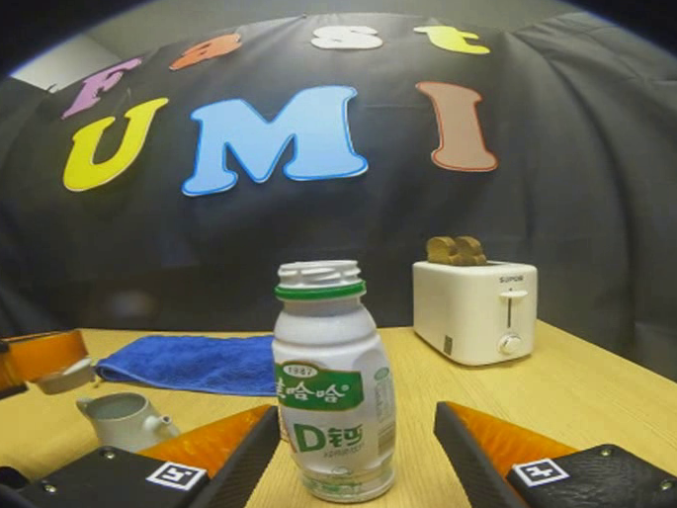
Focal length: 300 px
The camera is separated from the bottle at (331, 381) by 0.122 m.
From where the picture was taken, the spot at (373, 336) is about 0.138 m away.
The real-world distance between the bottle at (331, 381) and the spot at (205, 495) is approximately 0.082 m.
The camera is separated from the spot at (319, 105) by 0.544 m.
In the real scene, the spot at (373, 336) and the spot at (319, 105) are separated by 0.578 m, point to point.
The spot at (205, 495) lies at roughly 0.049 m from the camera.
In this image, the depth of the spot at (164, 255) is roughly 0.581 m.
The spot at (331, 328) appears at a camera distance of 0.128 m.
